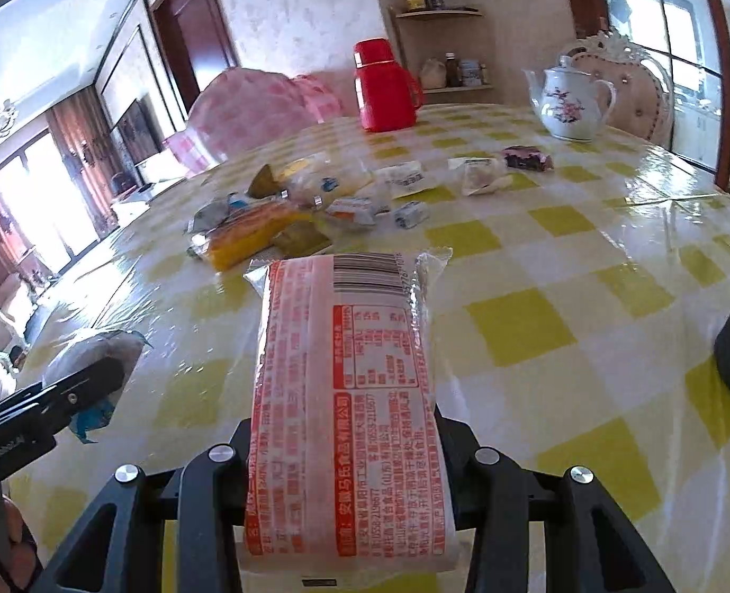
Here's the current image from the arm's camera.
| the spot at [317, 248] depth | 299 mm |
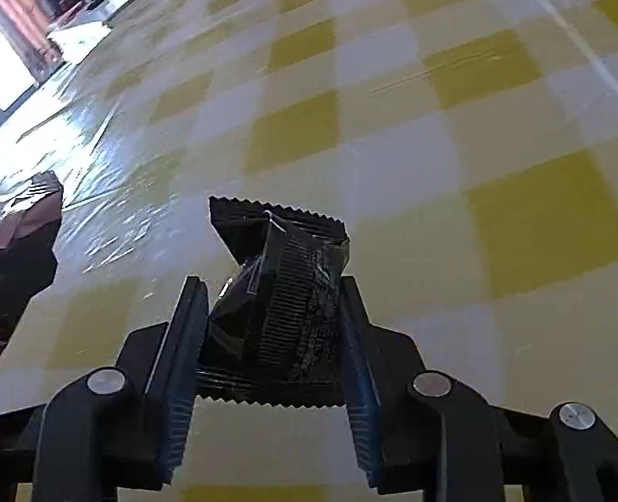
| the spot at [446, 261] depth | 179 mm |
